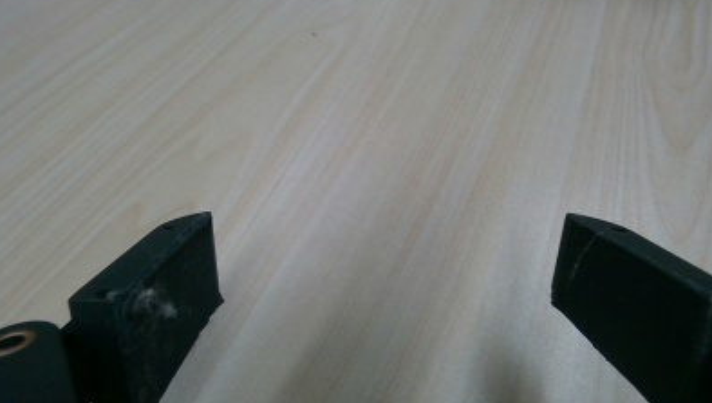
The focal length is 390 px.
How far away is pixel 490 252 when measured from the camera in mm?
135

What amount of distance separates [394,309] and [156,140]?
0.444 feet

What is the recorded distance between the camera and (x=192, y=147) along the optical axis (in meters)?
0.176

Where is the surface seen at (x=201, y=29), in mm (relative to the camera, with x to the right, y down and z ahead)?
(-92, -102, 231)

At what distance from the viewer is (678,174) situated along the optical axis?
0.475 ft

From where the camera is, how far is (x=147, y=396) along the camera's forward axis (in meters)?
0.065

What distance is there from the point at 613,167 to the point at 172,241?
154 mm

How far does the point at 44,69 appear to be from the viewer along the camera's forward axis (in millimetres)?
224

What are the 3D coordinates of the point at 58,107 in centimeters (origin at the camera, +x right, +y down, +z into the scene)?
(-15.6, -4.9, 20.3)

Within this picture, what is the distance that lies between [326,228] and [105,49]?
189mm

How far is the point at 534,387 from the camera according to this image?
0.360 ft

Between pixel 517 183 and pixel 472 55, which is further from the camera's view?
pixel 472 55

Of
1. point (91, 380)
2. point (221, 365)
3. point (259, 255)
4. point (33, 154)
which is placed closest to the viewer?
point (91, 380)

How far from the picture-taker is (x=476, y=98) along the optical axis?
17.7cm

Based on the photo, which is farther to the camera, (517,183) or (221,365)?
(517,183)

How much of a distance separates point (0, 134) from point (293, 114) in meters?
0.152

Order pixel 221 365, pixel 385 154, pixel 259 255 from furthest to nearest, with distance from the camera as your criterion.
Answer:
pixel 385 154 → pixel 259 255 → pixel 221 365

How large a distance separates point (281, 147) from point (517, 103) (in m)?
0.106

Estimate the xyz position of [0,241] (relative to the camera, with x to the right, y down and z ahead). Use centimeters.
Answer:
(-14.5, 1.6, 15.7)

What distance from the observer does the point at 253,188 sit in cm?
16.0

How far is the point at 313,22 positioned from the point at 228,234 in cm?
13.9

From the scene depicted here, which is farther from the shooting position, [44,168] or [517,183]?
[44,168]

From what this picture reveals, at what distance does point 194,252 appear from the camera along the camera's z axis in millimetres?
82
